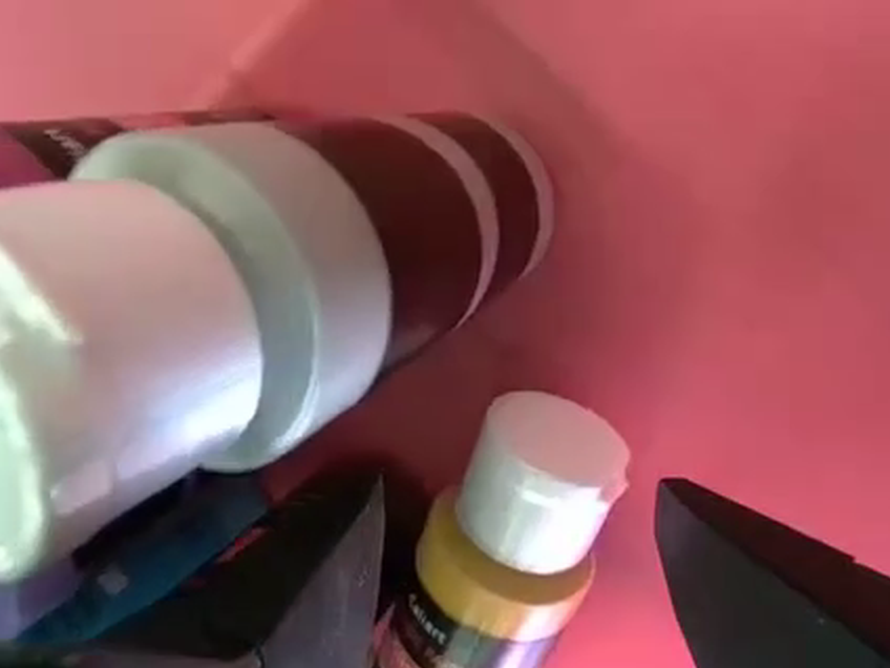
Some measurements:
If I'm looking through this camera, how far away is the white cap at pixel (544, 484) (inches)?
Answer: 4.0 inches
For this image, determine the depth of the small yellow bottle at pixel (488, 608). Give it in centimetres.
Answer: 10.9 centimetres
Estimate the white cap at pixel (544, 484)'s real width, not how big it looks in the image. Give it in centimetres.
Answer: 2.3 centimetres
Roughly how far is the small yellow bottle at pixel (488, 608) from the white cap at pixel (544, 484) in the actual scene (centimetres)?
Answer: 2.4 centimetres
